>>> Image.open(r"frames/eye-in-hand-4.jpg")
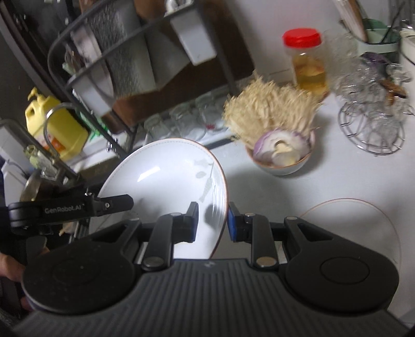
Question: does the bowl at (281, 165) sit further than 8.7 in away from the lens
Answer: Yes.

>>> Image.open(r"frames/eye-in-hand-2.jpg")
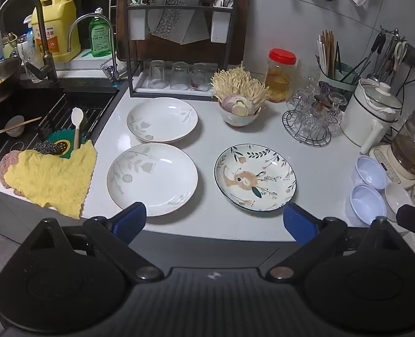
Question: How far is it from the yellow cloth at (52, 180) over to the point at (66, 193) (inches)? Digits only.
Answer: 2.2

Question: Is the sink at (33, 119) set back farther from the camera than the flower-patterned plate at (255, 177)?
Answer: Yes.

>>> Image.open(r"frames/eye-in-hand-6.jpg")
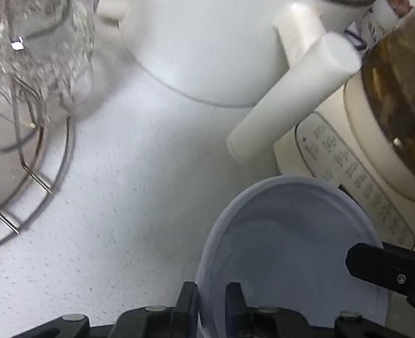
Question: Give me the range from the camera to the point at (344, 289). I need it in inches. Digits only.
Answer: 7.5

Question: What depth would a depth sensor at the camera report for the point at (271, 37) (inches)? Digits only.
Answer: 8.4

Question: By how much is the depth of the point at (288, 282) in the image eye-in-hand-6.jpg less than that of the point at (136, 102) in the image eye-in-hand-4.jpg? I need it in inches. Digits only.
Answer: 9.1

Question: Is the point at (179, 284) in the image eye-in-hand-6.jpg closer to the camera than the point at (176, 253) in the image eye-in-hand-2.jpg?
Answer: Yes.

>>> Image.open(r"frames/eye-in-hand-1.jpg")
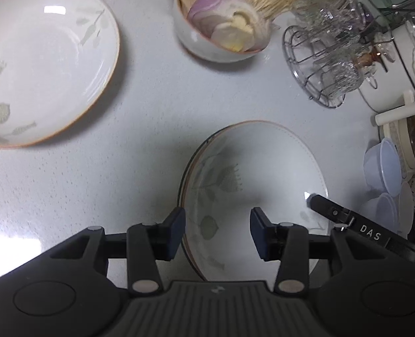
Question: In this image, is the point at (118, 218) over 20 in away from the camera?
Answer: No.

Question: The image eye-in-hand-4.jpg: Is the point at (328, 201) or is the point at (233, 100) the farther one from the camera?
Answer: point at (233, 100)

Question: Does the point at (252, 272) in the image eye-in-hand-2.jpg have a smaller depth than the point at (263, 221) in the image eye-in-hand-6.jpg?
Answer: Yes.

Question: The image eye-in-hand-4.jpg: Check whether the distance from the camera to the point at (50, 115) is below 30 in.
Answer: Yes.

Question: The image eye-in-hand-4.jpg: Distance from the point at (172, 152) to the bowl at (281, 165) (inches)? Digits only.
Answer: 6.8

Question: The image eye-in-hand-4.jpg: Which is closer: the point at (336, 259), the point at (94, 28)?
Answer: point at (336, 259)

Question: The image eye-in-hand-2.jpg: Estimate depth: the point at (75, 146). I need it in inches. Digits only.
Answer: 23.4

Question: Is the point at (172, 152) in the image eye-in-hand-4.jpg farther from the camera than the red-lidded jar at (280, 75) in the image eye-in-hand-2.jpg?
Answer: No.

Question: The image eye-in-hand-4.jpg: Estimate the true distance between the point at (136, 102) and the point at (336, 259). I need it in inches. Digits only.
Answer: 18.6

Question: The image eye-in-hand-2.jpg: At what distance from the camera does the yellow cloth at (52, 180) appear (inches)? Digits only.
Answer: 17.0

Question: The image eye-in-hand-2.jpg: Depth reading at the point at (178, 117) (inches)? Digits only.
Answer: 24.1

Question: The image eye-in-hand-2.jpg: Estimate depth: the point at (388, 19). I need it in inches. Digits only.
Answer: 19.5

